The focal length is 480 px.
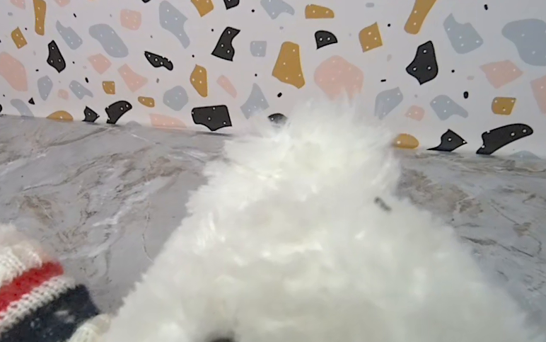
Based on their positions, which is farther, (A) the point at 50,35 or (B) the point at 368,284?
(A) the point at 50,35

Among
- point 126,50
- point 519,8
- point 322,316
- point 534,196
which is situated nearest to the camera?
point 322,316

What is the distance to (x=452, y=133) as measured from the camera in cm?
59.7

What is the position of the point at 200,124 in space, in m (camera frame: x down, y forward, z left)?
(-0.060, 0.668, 0.107)

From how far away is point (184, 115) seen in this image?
66.7 centimetres

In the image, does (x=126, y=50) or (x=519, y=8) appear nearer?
(x=519, y=8)

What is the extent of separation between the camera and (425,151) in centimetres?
59.3

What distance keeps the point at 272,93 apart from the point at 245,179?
507 millimetres

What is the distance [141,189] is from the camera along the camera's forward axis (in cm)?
51.2

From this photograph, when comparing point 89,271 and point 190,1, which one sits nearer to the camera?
point 89,271

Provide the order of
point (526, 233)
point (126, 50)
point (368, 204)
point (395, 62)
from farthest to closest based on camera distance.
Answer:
1. point (126, 50)
2. point (395, 62)
3. point (526, 233)
4. point (368, 204)

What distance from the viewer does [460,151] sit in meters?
0.60

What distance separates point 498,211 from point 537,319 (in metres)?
0.12

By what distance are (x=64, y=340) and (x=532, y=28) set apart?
1.769 ft

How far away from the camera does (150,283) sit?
111 millimetres

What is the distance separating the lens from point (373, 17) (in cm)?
56.0

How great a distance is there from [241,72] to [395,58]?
0.18m

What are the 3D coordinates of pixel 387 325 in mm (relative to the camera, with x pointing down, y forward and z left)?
(28, 96, -21)

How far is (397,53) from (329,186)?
1.588ft

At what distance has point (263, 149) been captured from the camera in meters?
0.13

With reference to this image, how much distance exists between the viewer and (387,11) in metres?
0.56

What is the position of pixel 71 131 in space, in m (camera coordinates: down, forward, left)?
(-0.052, 0.641, 0.288)

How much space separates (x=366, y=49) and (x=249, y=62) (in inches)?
5.49
